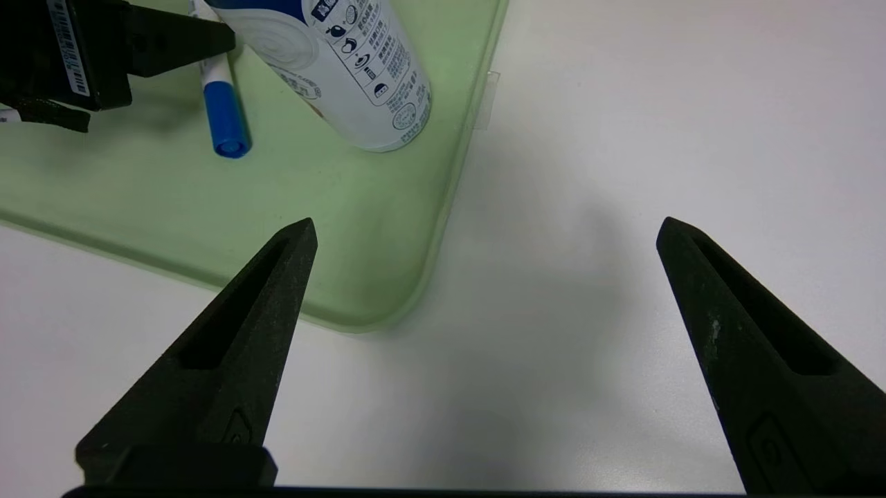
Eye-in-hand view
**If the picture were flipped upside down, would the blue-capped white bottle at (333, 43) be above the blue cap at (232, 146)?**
No.

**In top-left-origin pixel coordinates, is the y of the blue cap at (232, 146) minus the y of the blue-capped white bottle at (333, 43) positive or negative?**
Positive.

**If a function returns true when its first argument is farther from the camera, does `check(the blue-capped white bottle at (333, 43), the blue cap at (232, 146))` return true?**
No.

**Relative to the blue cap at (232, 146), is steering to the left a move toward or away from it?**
Toward.

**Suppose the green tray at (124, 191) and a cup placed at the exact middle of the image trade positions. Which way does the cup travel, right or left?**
Left.

